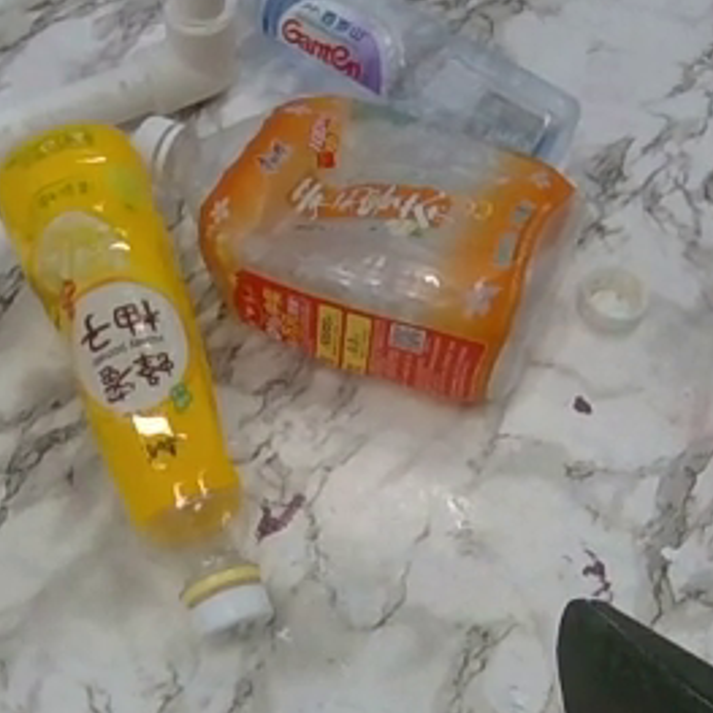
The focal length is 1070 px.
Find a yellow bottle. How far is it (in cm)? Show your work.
Location: (74, 204)
Edge pixels: (46, 133), (256, 622)
Span in pixels = sqrt((256 - 46)^2 + (622 - 133)^2) = 532 px
Actual span: about 21.5 cm
Depth = focal length * actual span / span in pixels = 1070 * 21.5 / 532 = 43.2 cm
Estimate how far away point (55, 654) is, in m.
0.412
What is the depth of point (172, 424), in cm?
39.5
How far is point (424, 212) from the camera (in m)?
0.429
